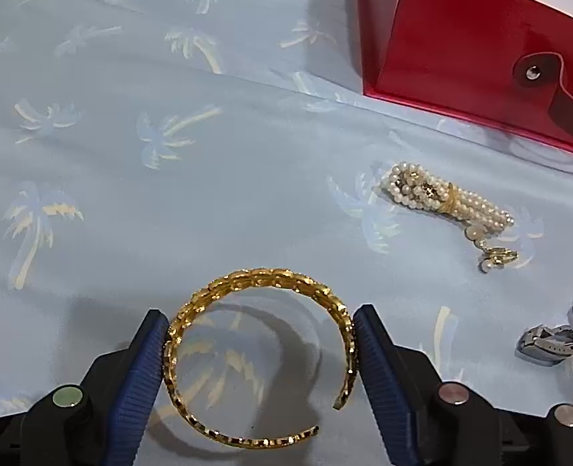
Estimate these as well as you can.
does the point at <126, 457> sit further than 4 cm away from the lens Yes.
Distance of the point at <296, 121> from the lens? Roughly 22 cm.
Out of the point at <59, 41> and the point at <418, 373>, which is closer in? It's the point at <418, 373>.
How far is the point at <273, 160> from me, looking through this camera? Roughly 20 cm from the viewpoint.
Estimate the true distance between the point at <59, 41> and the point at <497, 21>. It comes to 29 cm.
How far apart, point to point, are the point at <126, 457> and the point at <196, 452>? Somewhere around 6 cm.
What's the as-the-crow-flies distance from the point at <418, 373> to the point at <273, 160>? 14 cm or so.
